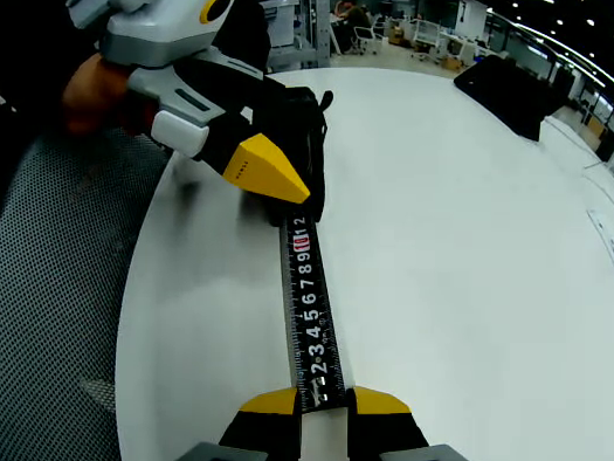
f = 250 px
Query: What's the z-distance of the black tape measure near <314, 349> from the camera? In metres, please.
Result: 0.11
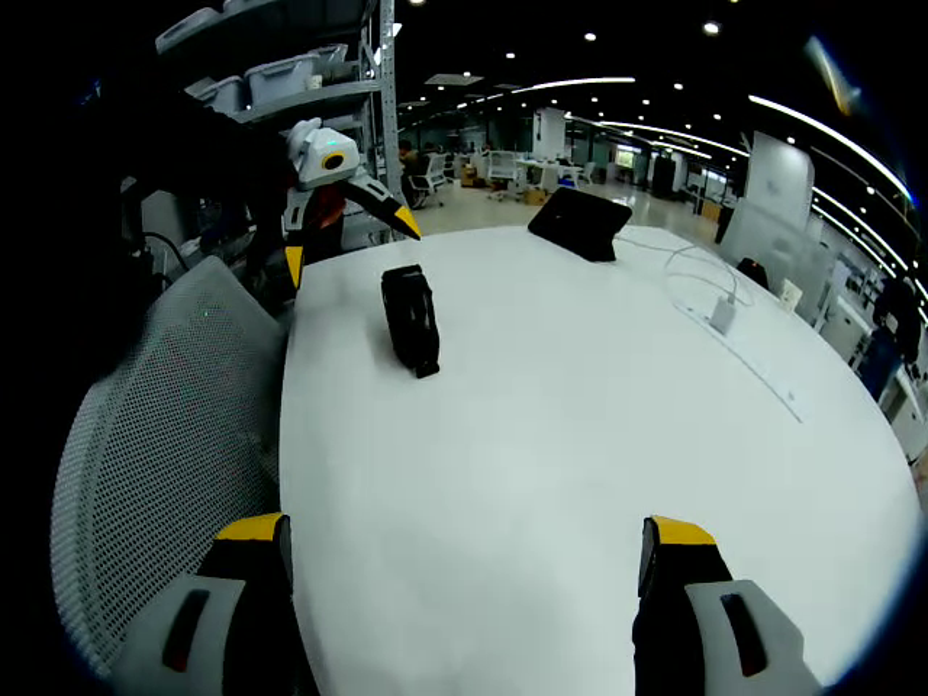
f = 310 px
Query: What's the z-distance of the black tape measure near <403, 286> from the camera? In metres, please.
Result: 0.29
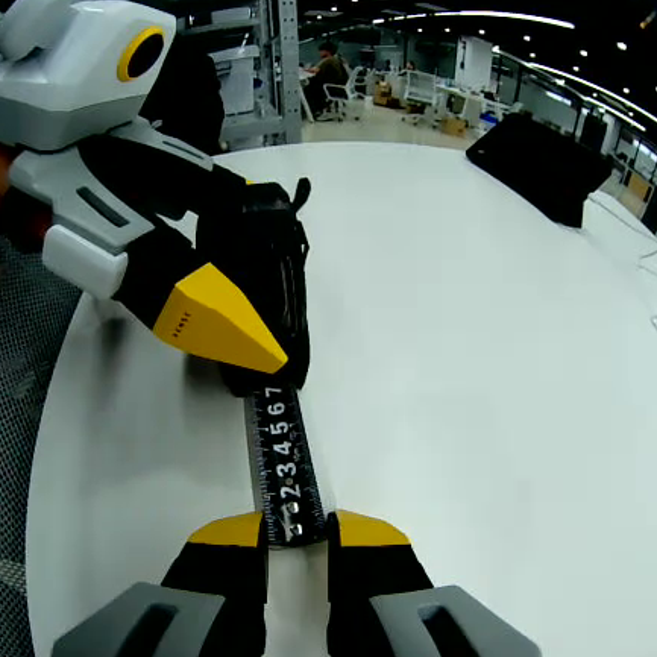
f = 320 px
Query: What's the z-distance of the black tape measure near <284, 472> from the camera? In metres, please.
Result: 0.12
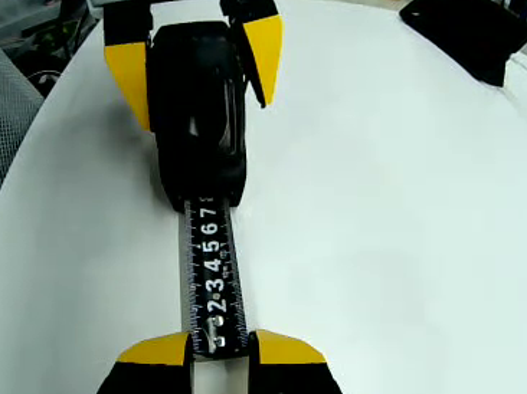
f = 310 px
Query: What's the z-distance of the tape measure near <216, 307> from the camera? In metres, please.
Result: 0.12
